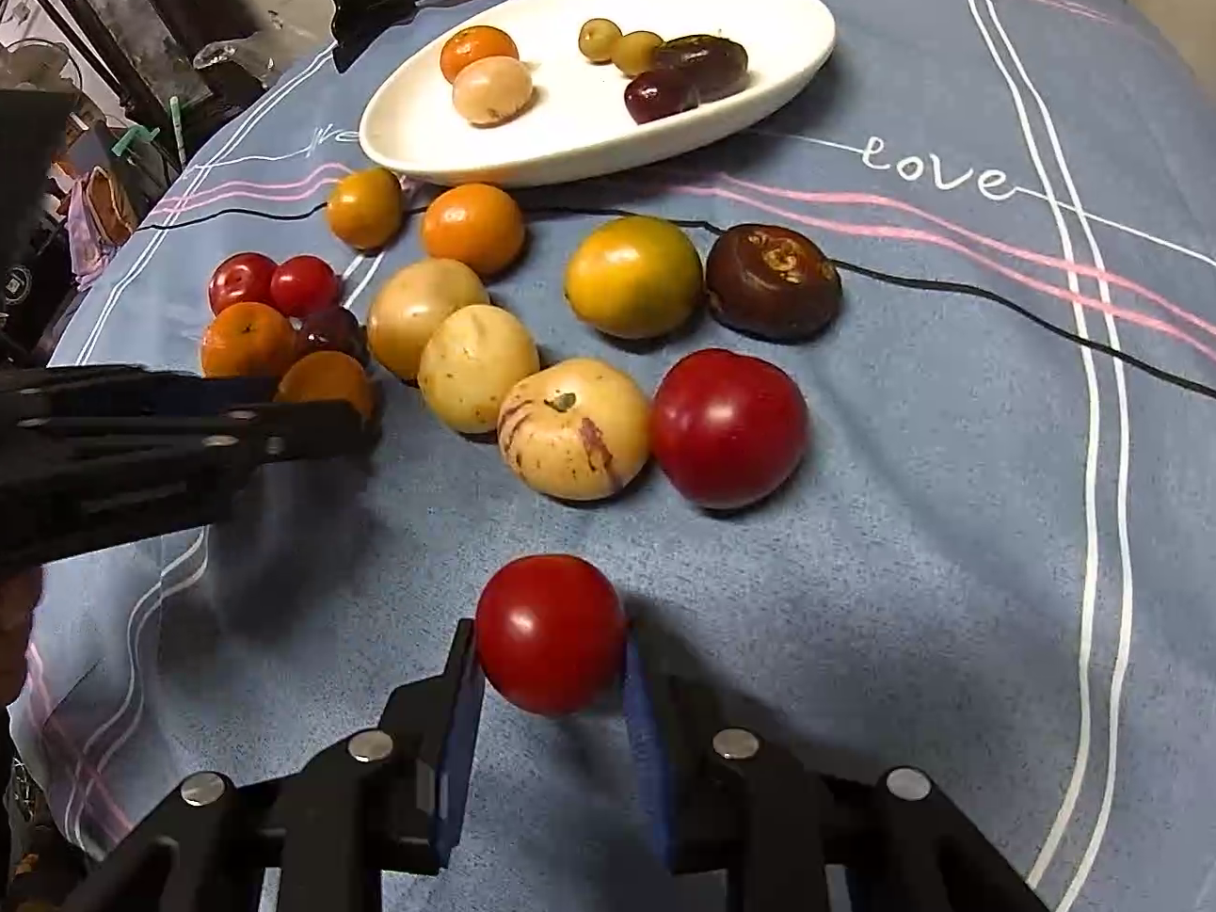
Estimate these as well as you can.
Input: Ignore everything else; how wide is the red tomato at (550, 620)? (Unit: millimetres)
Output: 29 mm
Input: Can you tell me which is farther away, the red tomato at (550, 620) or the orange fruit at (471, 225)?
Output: the orange fruit
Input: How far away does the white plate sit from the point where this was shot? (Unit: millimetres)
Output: 246 mm
